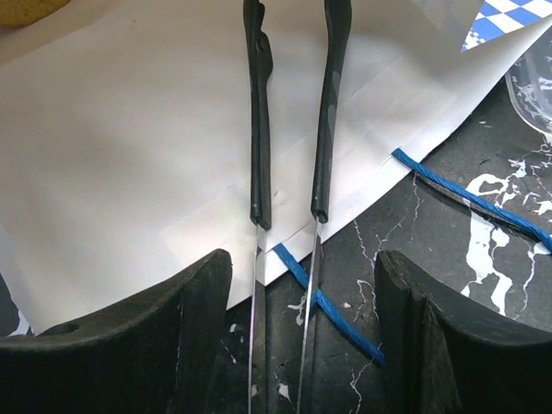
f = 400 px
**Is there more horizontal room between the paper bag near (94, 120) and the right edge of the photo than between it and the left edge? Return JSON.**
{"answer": "yes"}

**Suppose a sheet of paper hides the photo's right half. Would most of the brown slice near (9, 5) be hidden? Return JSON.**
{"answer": "no"}

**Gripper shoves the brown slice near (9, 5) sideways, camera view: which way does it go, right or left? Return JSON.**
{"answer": "left"}

